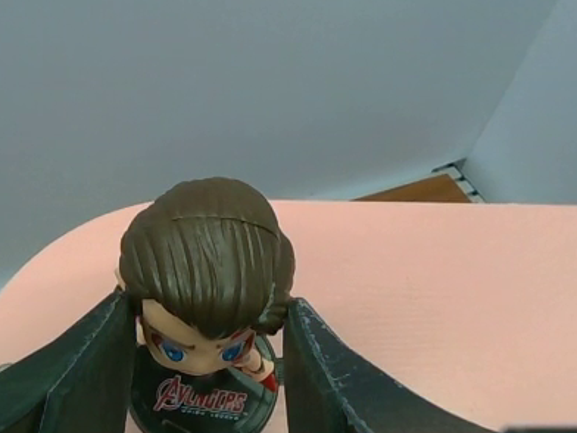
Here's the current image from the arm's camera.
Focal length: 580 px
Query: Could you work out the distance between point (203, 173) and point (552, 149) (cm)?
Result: Approximately 45.1cm
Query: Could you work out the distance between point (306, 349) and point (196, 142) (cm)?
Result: Approximately 50.7cm
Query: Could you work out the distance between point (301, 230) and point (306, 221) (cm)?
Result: Approximately 0.6cm
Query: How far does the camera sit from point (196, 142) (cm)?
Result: Approximately 59.1cm
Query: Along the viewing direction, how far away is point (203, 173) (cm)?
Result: Approximately 63.5cm
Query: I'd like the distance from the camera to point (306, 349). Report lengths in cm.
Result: Approximately 10.4cm
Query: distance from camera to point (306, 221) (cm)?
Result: Approximately 27.2cm
